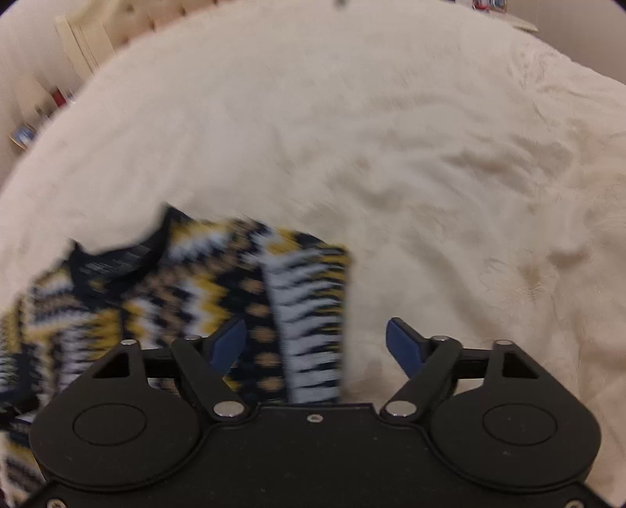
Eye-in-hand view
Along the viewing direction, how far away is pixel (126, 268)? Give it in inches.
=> approximately 9.3 inches
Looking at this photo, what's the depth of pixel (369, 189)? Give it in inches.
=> approximately 9.5 inches
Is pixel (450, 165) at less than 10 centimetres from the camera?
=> no
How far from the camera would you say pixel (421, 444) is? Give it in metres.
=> approximately 0.045 metres
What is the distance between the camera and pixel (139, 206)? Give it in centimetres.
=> approximately 29.9 centimetres
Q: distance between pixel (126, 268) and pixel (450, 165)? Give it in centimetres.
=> approximately 32.2 centimetres
